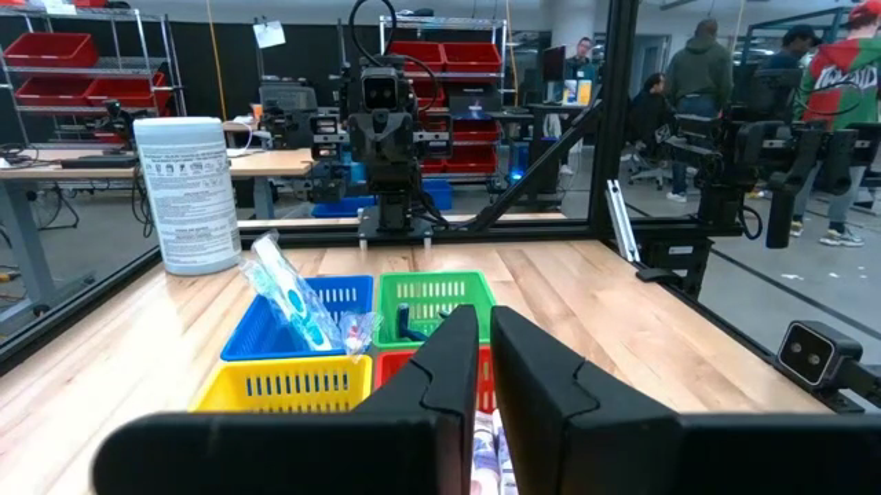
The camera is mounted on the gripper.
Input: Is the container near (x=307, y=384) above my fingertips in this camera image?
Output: No.
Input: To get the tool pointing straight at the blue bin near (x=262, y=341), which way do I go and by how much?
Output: 170 mm to the left, then 150 mm down.
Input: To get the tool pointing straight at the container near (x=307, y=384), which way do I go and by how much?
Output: 113 mm to the left, then 151 mm down.
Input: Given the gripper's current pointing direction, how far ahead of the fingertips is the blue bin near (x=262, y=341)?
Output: Approximately 241 mm.
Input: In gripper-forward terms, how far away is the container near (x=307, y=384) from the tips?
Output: Approximately 183 mm.
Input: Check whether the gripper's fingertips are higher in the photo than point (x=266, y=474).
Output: Yes.
